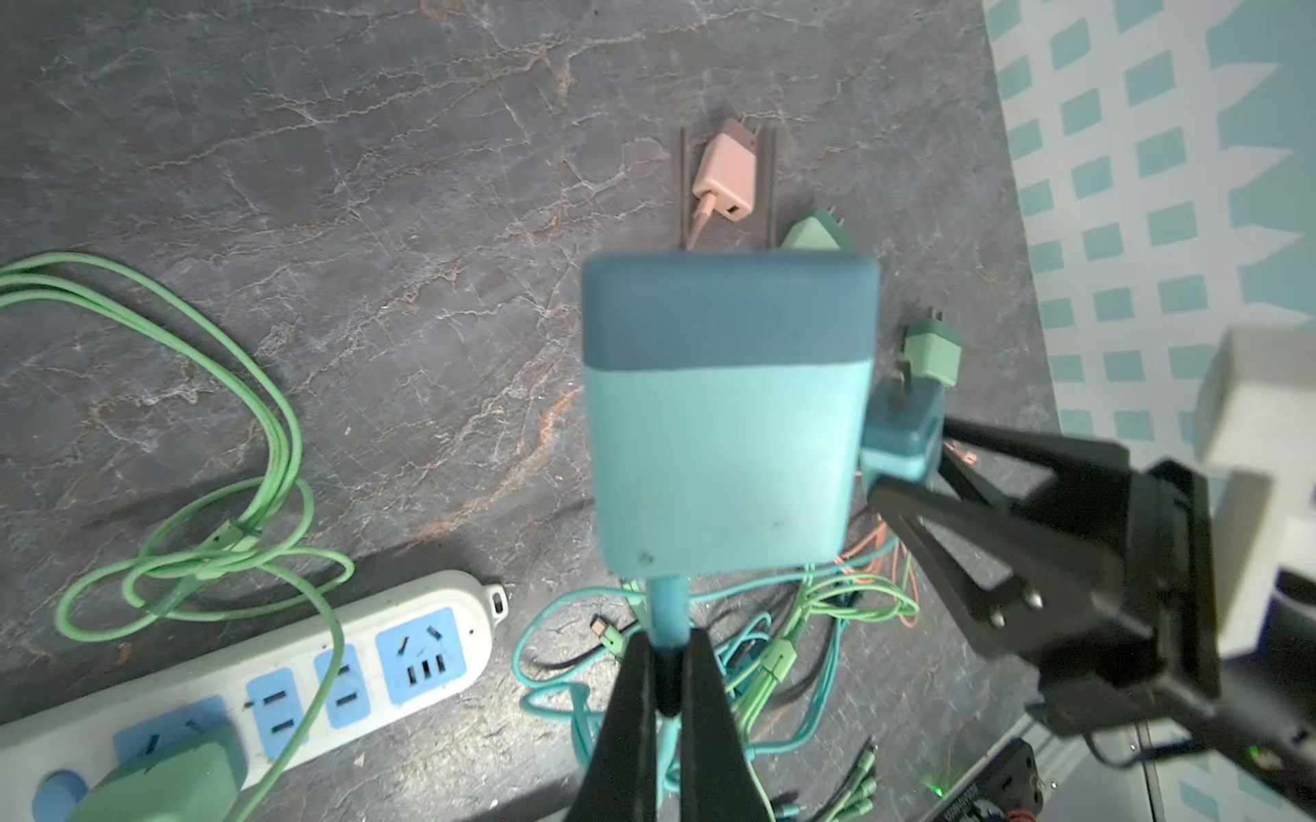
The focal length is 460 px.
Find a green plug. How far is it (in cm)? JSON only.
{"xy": [934, 344], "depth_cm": 37.5}
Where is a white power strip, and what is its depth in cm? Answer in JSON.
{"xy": [418, 631], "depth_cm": 22.1}
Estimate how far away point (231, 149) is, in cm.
21.9
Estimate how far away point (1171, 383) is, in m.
0.44
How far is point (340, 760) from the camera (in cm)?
23.2
